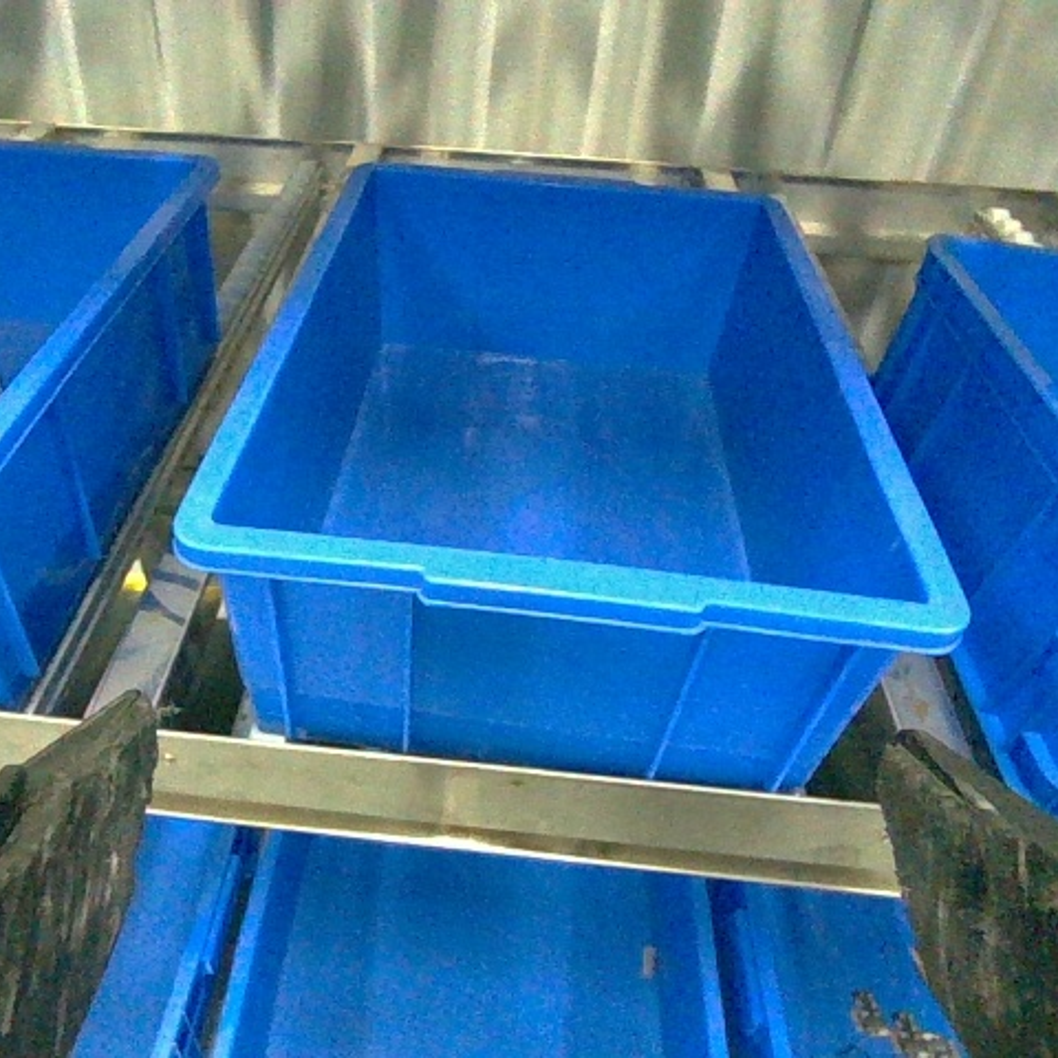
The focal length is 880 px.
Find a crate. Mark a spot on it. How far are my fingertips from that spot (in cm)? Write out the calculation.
Where the fingertips would meet: pixel (508, 724), depth ≈ 10.2 cm
Crate: pixel (554, 494), depth ≈ 68.1 cm
Forward = object depth - fingertip depth = 68.1 - 10.2 = 57.9 cm
Right of the fingertips ≈ 8.6 cm
Down from the fingertips ≈ -5.5 cm
Total distance = sqrt(forward^2 + right^2 + down^2) = sqrt(57.9^2 + 8.6^2 + (-5.5)^2) = 58.8 cm
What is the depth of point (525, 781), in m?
0.43
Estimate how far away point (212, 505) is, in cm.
40.2
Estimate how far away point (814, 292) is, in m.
0.59
